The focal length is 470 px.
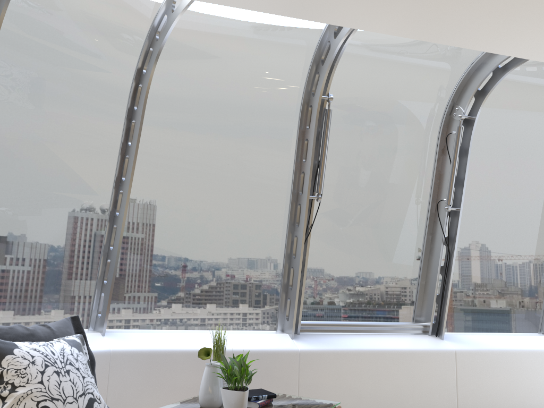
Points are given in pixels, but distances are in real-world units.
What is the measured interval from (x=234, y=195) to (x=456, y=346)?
2557 millimetres

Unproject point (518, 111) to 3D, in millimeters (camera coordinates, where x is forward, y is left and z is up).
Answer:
(4764, -2490, 937)

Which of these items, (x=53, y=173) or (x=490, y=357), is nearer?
(x=53, y=173)

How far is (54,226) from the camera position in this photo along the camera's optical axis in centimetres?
373

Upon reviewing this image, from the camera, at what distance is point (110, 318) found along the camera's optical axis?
13.7 feet

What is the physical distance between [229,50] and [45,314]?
2636mm

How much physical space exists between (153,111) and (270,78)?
105 cm

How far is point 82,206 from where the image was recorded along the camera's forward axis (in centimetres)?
386

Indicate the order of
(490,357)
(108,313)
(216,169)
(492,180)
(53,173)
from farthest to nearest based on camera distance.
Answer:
1. (492,180)
2. (490,357)
3. (216,169)
4. (108,313)
5. (53,173)

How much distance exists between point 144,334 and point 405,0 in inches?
127

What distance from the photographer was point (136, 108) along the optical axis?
155 inches

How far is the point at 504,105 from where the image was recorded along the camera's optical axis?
15.4ft

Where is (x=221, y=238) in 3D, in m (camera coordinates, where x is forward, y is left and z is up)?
(4.31, 0.46, -0.31)

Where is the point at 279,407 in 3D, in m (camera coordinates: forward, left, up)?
(2.90, -0.05, -1.26)

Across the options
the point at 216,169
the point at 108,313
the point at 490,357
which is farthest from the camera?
the point at 490,357

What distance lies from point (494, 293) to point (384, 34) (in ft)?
9.95

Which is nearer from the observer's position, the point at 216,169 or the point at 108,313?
the point at 108,313

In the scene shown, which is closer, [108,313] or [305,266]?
[108,313]

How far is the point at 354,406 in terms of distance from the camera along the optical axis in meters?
4.09

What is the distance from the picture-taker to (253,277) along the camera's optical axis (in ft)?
14.5

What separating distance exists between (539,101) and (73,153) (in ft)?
14.5

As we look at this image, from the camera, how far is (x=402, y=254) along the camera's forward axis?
188 inches

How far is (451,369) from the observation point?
14.4 feet
